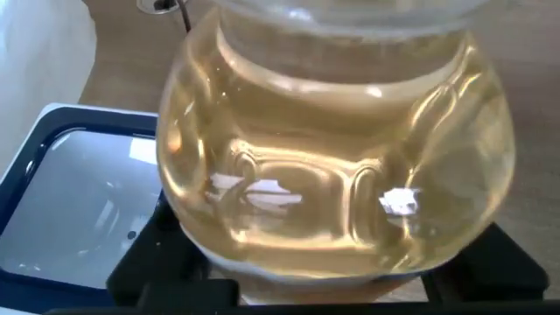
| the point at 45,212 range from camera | 12.5cm |
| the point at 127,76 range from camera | 25.4cm |
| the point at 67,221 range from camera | 12.3cm |
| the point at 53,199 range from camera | 12.8cm |
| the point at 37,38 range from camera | 17.1cm |
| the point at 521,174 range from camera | 19.7cm |
